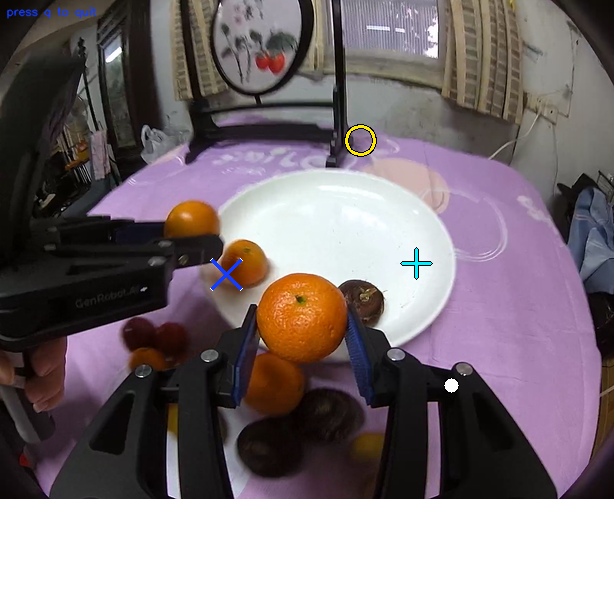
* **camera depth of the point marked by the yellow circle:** 46.5 cm
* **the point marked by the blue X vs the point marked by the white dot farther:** The point marked by the blue X
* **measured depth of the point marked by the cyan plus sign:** 22.5 cm
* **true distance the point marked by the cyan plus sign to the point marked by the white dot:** 18.2 cm
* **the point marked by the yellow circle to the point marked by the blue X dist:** 41.7 cm
